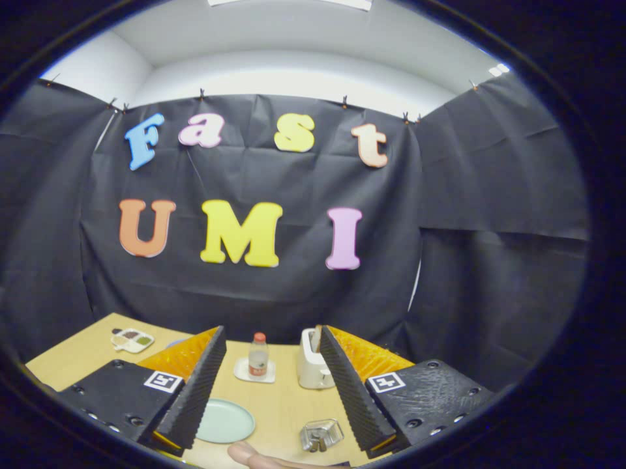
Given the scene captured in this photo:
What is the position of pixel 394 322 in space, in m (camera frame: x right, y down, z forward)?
(0.453, 0.517, 0.960)

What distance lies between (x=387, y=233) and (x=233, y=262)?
729 mm

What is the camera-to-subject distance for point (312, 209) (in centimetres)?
93.1

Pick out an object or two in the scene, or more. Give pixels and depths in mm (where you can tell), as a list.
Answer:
- wire cutlery holder (321, 434)
- pale green plate (227, 421)
- table (284, 404)
- red cap (260, 337): 489 mm
- white toaster (313, 366): 463 mm
- paint palette (132, 339): 473 mm

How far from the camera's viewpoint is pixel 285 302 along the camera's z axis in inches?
34.72

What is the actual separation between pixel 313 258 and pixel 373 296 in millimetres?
379

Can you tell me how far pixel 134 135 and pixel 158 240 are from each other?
74.4 centimetres

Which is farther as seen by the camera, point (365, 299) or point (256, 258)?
point (365, 299)

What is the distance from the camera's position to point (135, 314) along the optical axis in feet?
2.276

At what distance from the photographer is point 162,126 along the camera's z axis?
0.759 metres

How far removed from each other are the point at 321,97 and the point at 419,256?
1.122 metres

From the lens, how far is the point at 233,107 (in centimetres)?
85.6

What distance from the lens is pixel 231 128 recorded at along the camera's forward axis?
856 millimetres

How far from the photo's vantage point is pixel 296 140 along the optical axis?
92.5cm

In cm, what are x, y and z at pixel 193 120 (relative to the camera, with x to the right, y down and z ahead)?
(-58.8, -70.0, 80.7)

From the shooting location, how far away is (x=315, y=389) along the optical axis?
0.481m

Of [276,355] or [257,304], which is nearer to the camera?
[276,355]
